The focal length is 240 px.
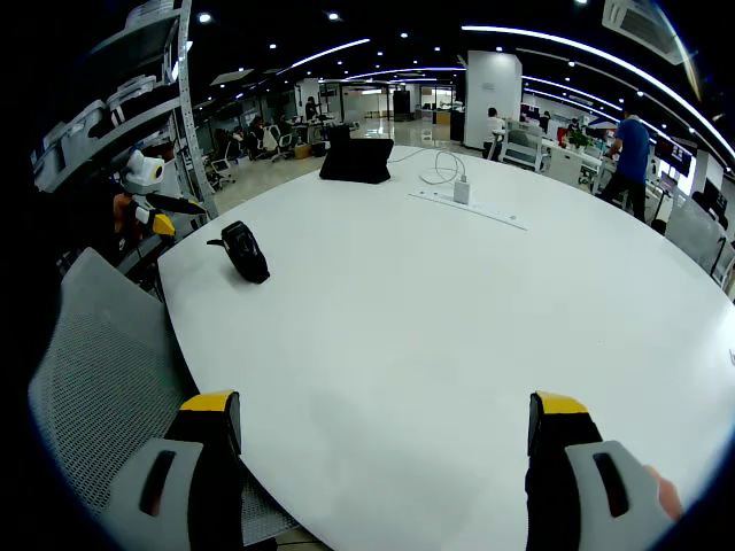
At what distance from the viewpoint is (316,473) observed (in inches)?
6.28

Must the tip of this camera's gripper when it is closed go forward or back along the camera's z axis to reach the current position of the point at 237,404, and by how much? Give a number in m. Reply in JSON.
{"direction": "back", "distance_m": 0.028}

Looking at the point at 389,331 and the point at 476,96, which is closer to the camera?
the point at 389,331

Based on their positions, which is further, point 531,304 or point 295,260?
point 295,260

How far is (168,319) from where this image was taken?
1.043 ft

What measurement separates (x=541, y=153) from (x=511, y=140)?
40.8 centimetres

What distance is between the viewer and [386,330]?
10.93 inches

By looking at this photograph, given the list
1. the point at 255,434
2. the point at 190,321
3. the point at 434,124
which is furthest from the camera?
the point at 434,124

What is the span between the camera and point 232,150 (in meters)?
3.944

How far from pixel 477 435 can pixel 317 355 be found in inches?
7.29

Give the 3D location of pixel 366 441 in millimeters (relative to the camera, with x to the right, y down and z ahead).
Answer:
(-9, 141, 184)

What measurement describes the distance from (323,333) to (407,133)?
5481mm

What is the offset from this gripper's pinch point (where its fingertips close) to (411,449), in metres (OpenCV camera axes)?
(0.026, 0.084, 0.050)

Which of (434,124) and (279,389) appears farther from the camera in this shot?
(434,124)

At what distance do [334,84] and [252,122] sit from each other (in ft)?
7.681

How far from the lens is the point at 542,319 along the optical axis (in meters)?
0.265

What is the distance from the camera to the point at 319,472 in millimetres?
160

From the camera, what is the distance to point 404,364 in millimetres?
242

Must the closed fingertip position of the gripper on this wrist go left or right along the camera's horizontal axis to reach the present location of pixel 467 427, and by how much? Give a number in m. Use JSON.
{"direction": "right", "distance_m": 0.079}

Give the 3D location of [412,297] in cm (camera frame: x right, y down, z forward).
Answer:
(4.7, 2.0, 31.3)

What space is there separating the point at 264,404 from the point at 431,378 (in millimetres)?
174

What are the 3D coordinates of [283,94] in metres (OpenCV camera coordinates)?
(-2.336, -4.680, 4.419)

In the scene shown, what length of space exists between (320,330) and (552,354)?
283mm

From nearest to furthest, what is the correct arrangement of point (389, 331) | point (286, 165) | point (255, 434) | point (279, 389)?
point (255, 434) → point (279, 389) → point (389, 331) → point (286, 165)

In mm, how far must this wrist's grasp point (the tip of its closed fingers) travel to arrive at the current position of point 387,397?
103

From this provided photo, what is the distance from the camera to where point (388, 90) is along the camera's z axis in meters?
5.000

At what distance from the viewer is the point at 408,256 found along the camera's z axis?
380mm
